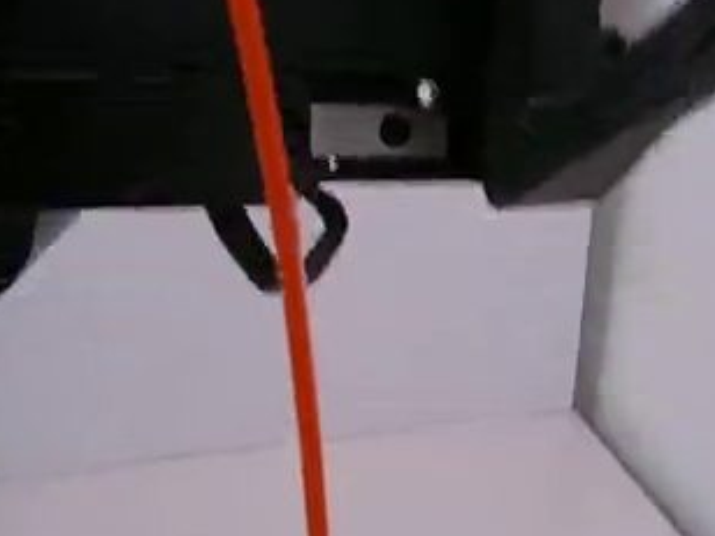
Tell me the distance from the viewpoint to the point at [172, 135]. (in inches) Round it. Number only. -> 6
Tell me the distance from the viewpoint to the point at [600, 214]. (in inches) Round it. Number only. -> 36
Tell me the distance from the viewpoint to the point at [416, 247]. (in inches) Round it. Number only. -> 35
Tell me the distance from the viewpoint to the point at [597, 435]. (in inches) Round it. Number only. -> 38
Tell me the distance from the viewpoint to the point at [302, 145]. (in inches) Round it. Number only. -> 6
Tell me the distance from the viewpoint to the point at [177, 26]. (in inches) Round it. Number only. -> 6
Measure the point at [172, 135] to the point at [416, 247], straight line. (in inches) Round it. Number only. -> 29
